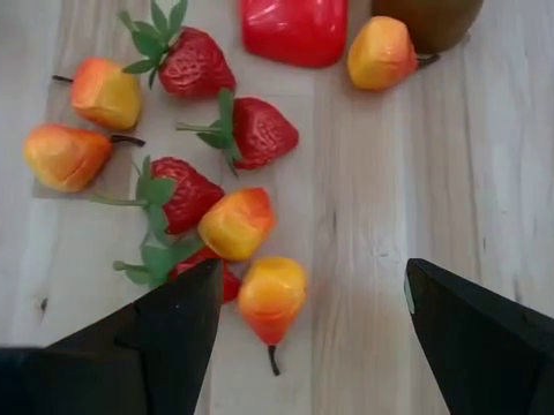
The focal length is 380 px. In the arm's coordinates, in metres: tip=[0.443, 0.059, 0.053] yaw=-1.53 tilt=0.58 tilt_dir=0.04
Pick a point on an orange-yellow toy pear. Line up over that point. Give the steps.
Orange-yellow toy pear: at (270, 293)
Spot straight below the gripper: (306, 277)
Offset right in the picture: about -0.013 m
Offset up in the picture: about -0.006 m
Picture right, in the arm's axes = (cos(yaw), sin(yaw)) = (cos(-1.53), sin(-1.53)) = (0.041, -0.999)
Picture up, in the arm's axes = (-sin(yaw), cos(yaw)) = (0.999, 0.041)
Move = offset right * picture right + offset up * picture up = -0.013 * (0.041, -0.999) + (-0.006) * (0.999, 0.041) = (-0.007, 0.013) m
New position = tip + move = (0.443, 0.059) + (-0.007, 0.013) = (0.436, 0.072) m
Length of the move = sqrt((-0.007)^2 + 0.013^2) = 0.015 m
Already lined up (within 0.02 m)? 0.015 < 0.02, so yes
